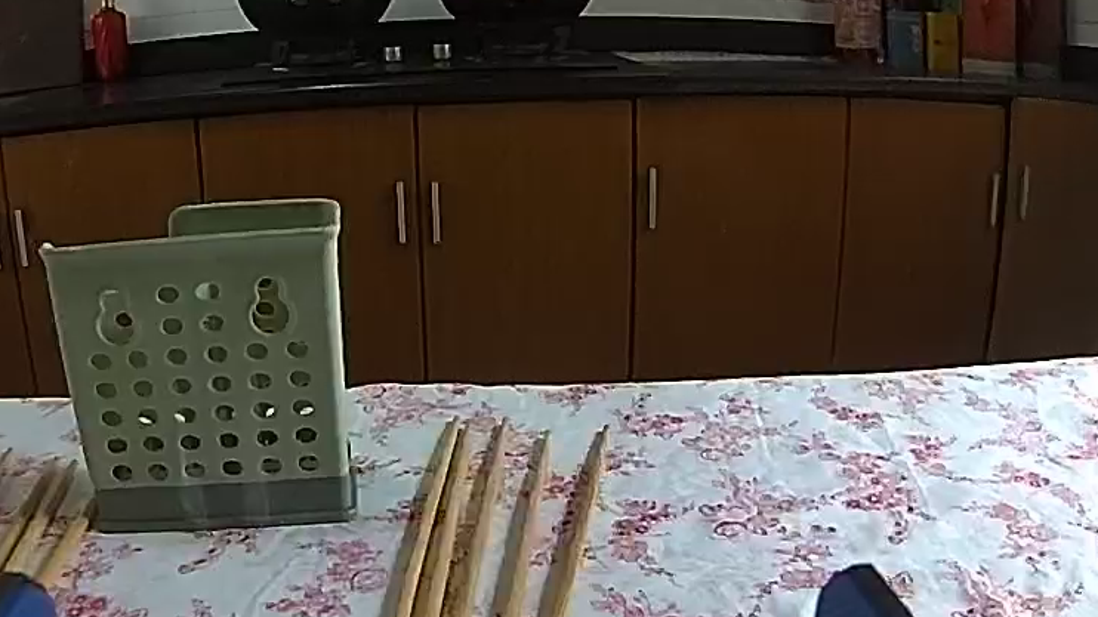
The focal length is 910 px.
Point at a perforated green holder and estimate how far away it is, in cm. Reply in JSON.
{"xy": [203, 342], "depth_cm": 38.1}
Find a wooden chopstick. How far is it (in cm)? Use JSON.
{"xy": [539, 462], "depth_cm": 45.8}
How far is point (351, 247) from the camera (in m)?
1.54
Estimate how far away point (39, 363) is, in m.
1.59
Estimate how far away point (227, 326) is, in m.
0.38
